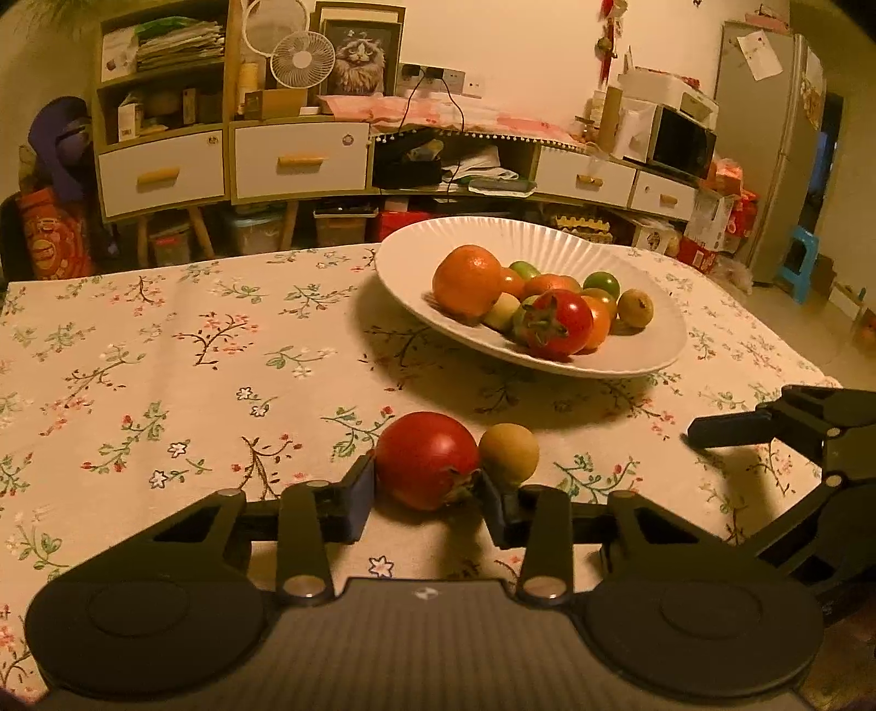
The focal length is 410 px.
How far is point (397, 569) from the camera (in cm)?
13.7
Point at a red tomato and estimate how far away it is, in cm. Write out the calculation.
Pixel: (427, 458)
Opposite edges: (394, 497), (455, 420)
Apparent size = sqrt((455 - 394)^2 + (497 - 420)^2) = 98 px
Real size ≈ 3.6 cm
Distance = focal length * real size / apparent size = 410 * 3.6 / 98 = 15.1 cm
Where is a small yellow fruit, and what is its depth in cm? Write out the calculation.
Pixel: (509, 448)
Opposite edges: (482, 437), (537, 466)
Apparent size = sqrt((537 - 482)^2 + (466 - 437)^2) = 62 px
Real size ≈ 2.5 cm
Distance = focal length * real size / apparent size = 410 * 2.5 / 62 = 16.5 cm
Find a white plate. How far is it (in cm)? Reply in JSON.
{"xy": [411, 252], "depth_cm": 27.6}
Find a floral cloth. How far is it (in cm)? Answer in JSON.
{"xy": [150, 391], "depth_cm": 18.4}
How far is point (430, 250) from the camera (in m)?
0.29
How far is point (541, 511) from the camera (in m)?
0.09
